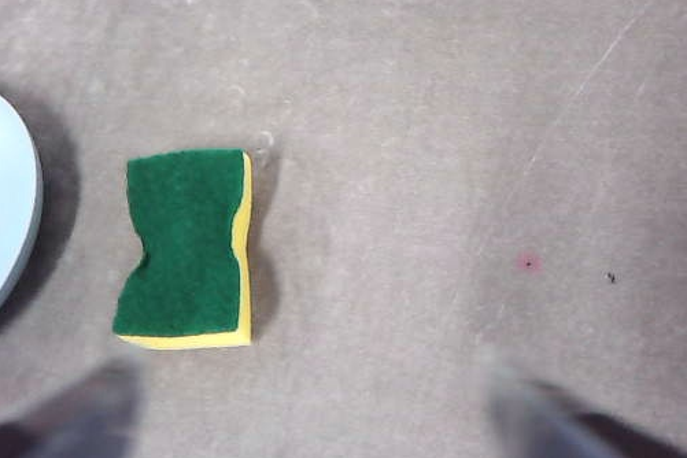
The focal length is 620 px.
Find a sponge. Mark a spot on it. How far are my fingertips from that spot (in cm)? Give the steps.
Where the fingertips would meet: pixel (314, 364), depth ≈ 13.4 cm
Sponge: pixel (187, 248), depth ≈ 31.0 cm
Ahead = object depth - fingertip depth = 31.0 - 13.4 = 17.6 cm
Right of the fingertips ≈ -6.4 cm
Down from the fingertips ≈ -2.4 cm
Total distance = sqrt(ahead^2 + right^2 + down^2) = sqrt(17.6^2 + (-6.4)^2 + (-2.4)^2) = 18.9 cm
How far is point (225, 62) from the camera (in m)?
0.385
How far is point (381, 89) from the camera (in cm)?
35.4
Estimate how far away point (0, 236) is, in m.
0.373
